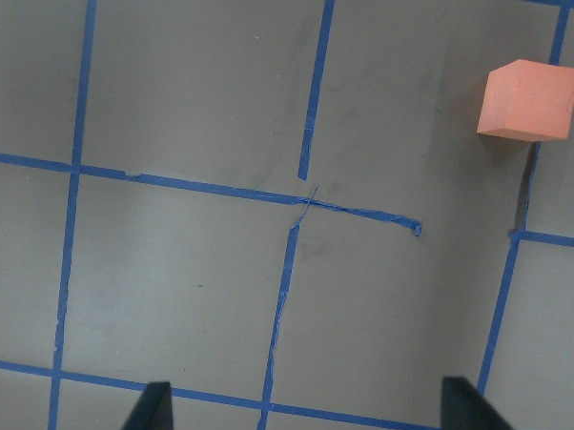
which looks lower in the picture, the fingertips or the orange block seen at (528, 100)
the fingertips
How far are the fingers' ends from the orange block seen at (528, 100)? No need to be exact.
37 cm
